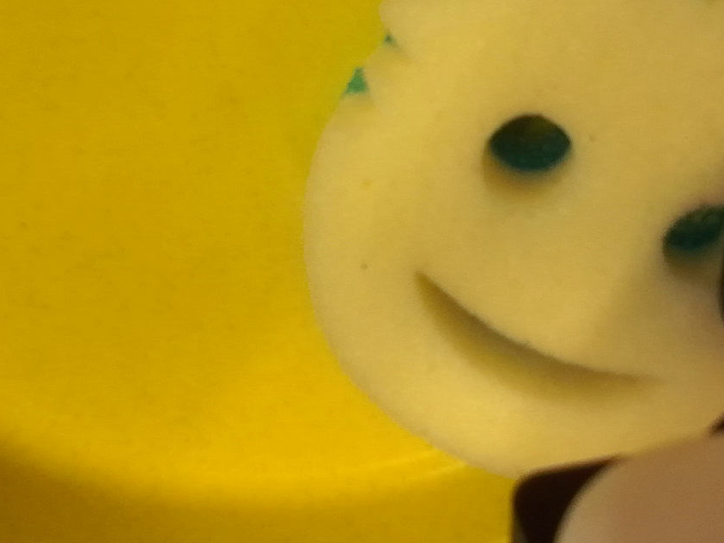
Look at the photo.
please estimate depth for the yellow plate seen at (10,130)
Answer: Its depth is about 18.1 centimeters.
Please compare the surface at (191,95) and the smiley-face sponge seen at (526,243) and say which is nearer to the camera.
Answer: I'd say the smiley-face sponge seen at (526,243).
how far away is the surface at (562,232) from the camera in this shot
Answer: About 15.3 centimeters from the camera.
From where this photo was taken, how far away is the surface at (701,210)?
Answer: Looks like 15.3 centimeters.
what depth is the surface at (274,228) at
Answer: It's roughly 19.8 centimeters from the lens.
